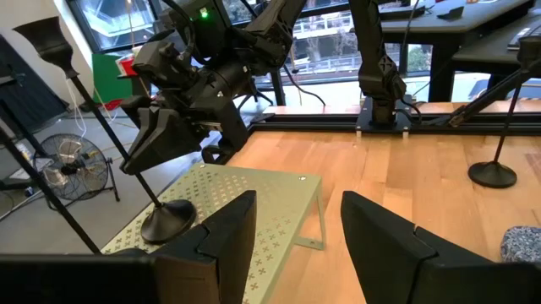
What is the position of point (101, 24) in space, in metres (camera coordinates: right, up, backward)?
(-2.745, 2.097, -4.340)

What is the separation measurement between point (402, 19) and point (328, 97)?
6.938 feet

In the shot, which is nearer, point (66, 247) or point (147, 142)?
point (147, 142)

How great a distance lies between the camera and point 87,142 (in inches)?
84.34

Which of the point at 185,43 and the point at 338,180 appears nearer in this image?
the point at 185,43

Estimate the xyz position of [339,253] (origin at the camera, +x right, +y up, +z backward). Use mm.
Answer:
(102, -152, -418)

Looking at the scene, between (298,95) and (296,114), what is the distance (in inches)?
89.89

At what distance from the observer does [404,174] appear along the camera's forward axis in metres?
0.541

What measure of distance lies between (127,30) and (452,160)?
5.087 m

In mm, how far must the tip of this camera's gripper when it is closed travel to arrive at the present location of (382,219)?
37

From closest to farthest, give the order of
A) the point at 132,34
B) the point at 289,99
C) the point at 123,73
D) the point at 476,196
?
1. the point at 476,196
2. the point at 123,73
3. the point at 289,99
4. the point at 132,34

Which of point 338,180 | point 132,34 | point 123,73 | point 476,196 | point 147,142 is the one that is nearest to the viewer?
point 147,142

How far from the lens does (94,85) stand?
443.5cm

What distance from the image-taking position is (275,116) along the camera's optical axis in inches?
33.85

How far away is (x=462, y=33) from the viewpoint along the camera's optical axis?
0.829 meters

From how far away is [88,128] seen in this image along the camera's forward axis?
150.69 inches

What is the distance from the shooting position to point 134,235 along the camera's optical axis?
0.336 metres

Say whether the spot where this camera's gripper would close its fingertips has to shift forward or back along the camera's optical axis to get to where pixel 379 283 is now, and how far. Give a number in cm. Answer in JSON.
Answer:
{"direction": "back", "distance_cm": 3.4}

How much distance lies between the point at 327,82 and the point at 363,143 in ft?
9.956

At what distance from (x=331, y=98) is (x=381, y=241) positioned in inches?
123.94

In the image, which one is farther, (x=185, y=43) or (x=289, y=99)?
(x=289, y=99)

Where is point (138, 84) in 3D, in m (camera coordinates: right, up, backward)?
(-2.191, 1.136, -4.421)

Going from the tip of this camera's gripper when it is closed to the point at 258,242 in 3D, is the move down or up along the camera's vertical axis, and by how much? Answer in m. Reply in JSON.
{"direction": "down", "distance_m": 0.074}

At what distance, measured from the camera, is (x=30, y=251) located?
1.887 metres

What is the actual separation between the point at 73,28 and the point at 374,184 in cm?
539.1

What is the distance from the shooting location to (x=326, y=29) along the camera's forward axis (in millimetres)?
3311

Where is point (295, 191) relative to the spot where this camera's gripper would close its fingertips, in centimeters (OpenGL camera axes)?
(1.8, -2.7, -23.9)
